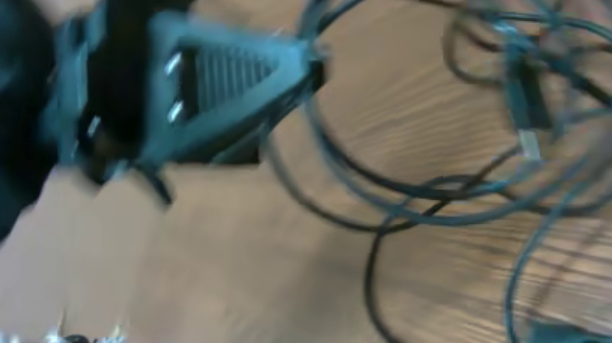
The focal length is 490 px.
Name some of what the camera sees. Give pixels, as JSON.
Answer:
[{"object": "cables", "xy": [526, 81]}]

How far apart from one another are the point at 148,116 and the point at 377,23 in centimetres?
41.2

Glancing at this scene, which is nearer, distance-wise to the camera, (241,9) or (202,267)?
(202,267)

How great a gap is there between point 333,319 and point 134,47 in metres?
0.289

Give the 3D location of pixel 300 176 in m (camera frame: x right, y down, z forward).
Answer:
(-0.005, 0.007, 0.576)

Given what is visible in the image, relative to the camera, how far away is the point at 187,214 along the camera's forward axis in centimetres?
89.5

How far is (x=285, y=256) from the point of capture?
0.532 meters

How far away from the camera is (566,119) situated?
296 millimetres

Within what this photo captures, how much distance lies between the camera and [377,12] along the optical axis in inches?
22.90

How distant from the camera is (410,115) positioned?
1.450 ft

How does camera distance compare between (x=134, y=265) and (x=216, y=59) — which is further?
(x=134, y=265)

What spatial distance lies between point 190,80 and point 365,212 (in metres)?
0.261

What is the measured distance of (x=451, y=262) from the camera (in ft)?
1.088

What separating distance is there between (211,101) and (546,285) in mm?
207

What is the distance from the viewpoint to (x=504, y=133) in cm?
33.8

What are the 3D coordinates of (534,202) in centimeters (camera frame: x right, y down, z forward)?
(14.3, 1.9, 29.4)

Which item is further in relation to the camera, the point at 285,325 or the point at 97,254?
the point at 97,254

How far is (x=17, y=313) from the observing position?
92.2 cm
